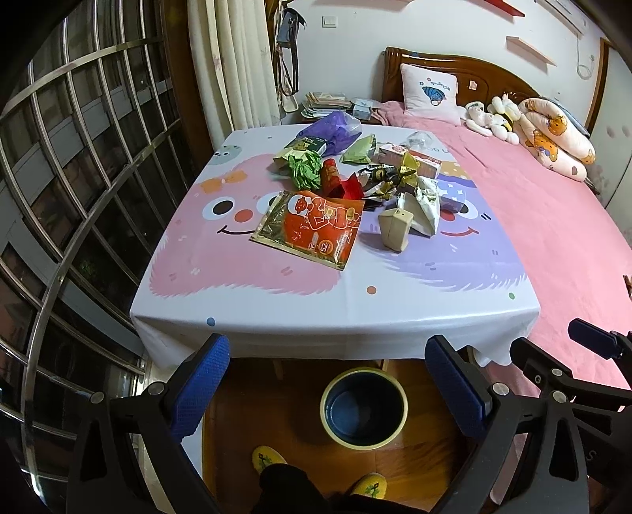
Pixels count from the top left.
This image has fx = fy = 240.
Question: How far off is the tablecloth @ x=245, y=277 from whoever took this picture?
Answer: 13.5 inches

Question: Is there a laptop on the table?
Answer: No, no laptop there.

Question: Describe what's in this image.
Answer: A robot's-eye view of a bedroom shows a cartoon-print table with a pile of wrappers and packets on it, a bin on the floor below, a pink bed behind, and black gripper parts with blue pads in the foreground.

Question: What's the camera's distance to the crumpled white paper bag @ x=425, y=208?
Answer: 14.2 inches

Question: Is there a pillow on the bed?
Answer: Yes, there's a white pillow by the headboard.

